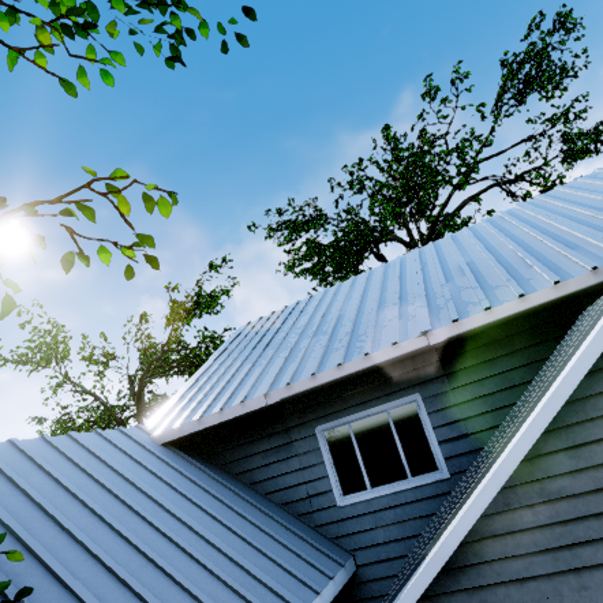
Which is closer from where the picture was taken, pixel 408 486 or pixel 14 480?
pixel 14 480

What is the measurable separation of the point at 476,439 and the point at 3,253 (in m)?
6.56

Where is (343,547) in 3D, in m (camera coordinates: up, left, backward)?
(-4.20, -0.72, -7.22)

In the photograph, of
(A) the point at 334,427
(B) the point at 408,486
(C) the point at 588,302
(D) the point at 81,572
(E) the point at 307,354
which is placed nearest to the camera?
(D) the point at 81,572

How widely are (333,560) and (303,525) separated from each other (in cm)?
90

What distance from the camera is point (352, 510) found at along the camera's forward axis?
23.9 ft

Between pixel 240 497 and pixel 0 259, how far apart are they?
630cm

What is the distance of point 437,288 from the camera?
8.50 meters

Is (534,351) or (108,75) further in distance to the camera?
(534,351)

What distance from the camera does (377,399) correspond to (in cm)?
747

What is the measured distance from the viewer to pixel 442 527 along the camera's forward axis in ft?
13.5

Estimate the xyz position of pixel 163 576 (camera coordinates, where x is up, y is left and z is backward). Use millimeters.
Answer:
(-3248, 1619, -5086)

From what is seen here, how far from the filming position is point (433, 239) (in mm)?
28510

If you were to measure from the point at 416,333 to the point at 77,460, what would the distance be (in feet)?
18.4

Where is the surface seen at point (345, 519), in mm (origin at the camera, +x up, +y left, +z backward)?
(-3758, -775, -7318)

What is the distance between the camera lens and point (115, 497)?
20.5 feet

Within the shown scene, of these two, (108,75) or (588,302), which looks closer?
(108,75)

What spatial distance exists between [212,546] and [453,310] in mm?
4999

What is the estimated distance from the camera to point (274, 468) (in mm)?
8022

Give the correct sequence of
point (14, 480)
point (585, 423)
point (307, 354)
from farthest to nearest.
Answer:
1. point (307, 354)
2. point (14, 480)
3. point (585, 423)

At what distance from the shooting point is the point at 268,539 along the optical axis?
6.67 metres

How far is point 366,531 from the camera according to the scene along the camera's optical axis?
7.14m

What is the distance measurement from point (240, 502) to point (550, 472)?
534 centimetres
